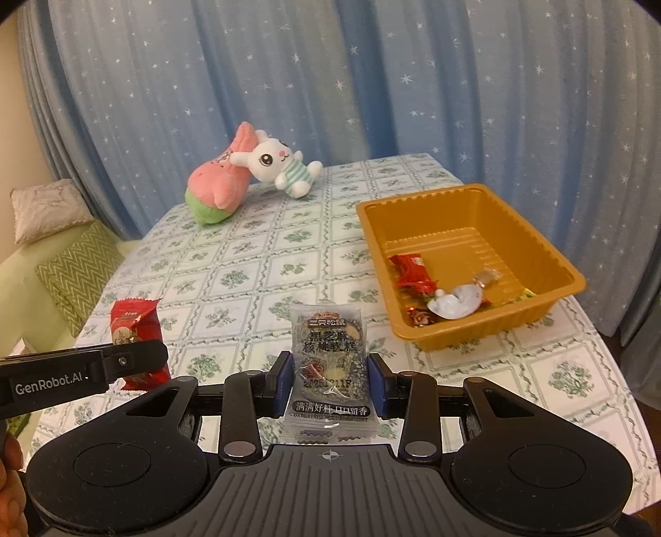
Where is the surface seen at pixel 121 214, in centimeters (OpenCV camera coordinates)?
(-101.7, -35.3, 124.6)

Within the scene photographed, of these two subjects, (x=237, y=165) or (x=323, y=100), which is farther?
(x=323, y=100)

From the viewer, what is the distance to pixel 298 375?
0.130m

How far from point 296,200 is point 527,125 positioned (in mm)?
666

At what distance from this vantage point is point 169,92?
0.803 meters

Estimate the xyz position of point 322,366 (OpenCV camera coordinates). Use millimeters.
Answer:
(-3, 35, 133)

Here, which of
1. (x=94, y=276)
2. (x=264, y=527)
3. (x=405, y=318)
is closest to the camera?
(x=264, y=527)

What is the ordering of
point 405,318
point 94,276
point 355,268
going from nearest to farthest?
point 405,318 → point 355,268 → point 94,276

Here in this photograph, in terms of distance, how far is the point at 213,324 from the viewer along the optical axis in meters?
0.404

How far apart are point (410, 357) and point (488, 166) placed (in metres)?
0.749

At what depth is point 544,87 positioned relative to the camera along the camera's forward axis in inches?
20.94

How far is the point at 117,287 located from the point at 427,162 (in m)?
0.768

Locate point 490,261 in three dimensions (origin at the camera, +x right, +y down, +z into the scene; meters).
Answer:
(0.221, -0.033, 0.384)

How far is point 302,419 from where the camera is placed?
12.1 cm

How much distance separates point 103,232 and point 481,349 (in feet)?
4.968

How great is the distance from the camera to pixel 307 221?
0.561m

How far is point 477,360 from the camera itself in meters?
0.277

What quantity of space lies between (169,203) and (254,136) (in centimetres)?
73.3

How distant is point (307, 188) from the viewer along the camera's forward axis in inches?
24.78

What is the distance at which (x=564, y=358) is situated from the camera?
24.4cm

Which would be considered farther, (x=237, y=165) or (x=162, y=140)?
(x=162, y=140)

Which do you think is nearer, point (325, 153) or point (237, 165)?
point (237, 165)

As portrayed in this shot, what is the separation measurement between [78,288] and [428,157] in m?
1.363
